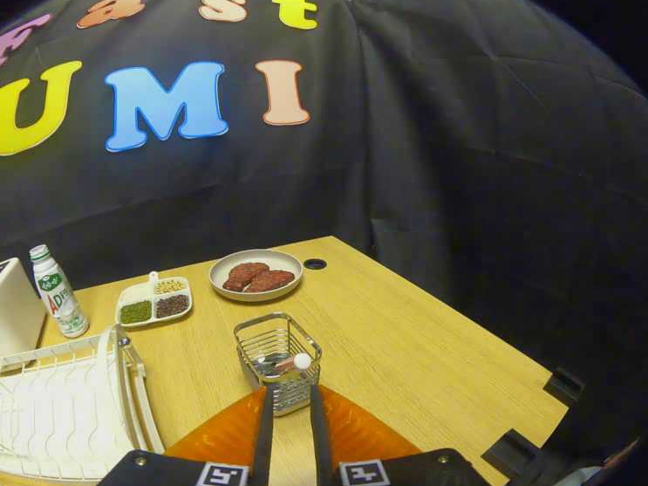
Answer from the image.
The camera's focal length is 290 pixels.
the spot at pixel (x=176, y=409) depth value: 9.9 inches
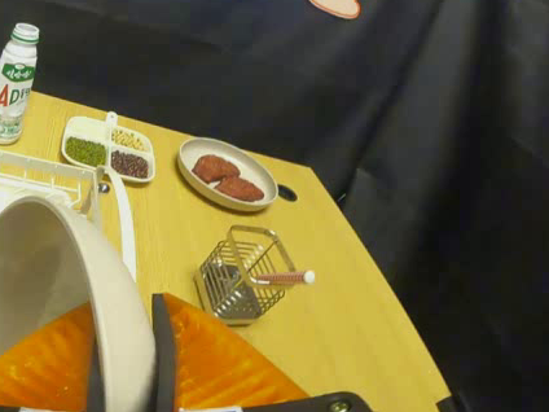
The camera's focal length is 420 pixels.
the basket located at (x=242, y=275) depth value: 17.7 inches
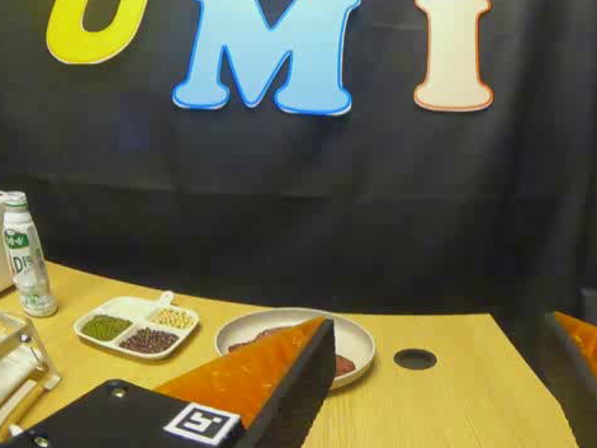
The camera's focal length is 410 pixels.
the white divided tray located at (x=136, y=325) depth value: 20.6 inches
